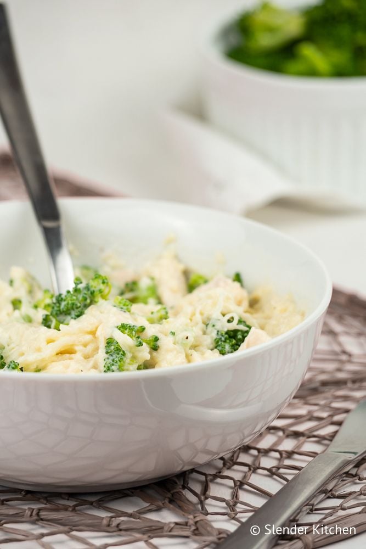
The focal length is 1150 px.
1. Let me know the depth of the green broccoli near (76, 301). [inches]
17.7 in
